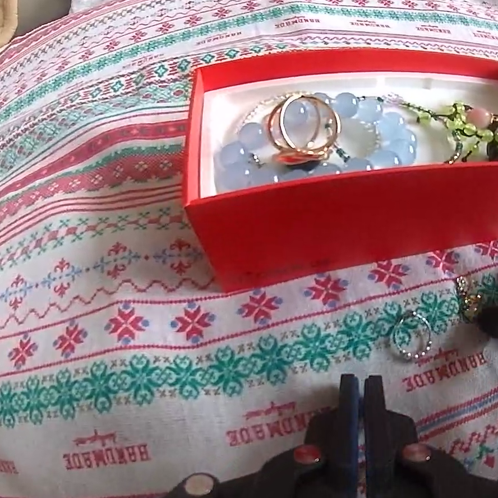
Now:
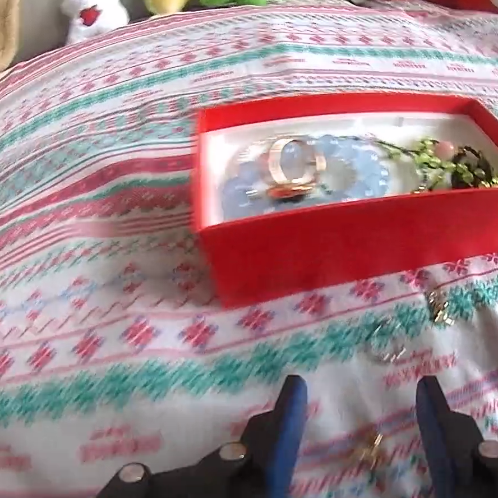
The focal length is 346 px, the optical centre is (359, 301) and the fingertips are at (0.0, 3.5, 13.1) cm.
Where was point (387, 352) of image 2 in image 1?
[411, 349]
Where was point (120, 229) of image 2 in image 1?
[109, 203]
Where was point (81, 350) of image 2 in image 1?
[63, 344]
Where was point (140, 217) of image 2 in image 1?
[132, 190]
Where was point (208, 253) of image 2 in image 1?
[202, 229]
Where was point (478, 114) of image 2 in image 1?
out of view
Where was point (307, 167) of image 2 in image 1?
[321, 129]
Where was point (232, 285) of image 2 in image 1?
[231, 267]
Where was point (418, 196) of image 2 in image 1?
[451, 166]
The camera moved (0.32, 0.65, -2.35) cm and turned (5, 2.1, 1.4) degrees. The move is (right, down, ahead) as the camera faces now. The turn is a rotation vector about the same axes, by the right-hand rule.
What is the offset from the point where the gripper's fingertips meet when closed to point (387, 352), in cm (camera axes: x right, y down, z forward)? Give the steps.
In image 1: (411, 349)
Lens distortion: small
Without the rotation = (411, 349) rotated by (-5, -2.1, -1.4) degrees = (400, 379)
Parallax in y = 379 − 352 = 27 px
Pixels from centre = 379 − 301 = 78 px
Depth = (focal length × move down − pixels from centre × move ahead) ÷ parallax = (346 × 0.65 − 78 × (-2.35)) ÷ 27 = (224.9 − (-183.3)) ÷ 27 = 408.2 ÷ 27 = 15.1 cm
Right of the camera = (x − centre x) × depth ÷ focal length = (387 − 359) × 15.1 ÷ 346 = 1.2 cm
Down from the camera = (y − centre y) × depth ÷ focal length = (352 − 301) × 15.1 ÷ 346 = 2.2 cm
Offset = (right, down, depth) − fingertips = (1.2, 2.2, 15.1) − (0.0, 3.5, 13.1) = (1.2, -1.3, 2.0) cm
Between the fingers? no
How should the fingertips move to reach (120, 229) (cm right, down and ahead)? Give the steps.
In image 1: (109, 203)
Lens distortion: too large to triangulate
Estimated depth ≈ 16.2 cm
Right of the camera ≈ -13.8 cm
Down from the camera ≈ -4.2 cm
Offset = (right, down, depth) − fingertips = (-13.8, -4.2, 16.2) − (0.0, 3.5, 13.1) = (-13.8, -7.7, 3.1) cm
Between the fingers? no
